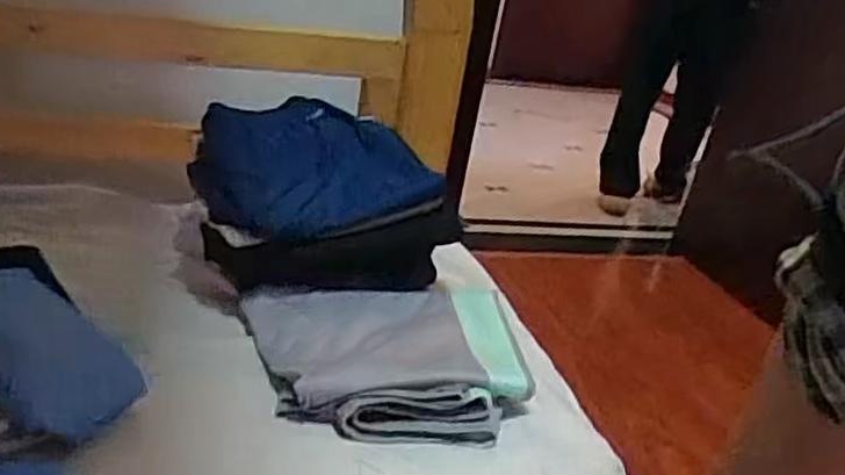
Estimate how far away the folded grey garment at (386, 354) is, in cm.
82.7
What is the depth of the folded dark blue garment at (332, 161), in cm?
90.0
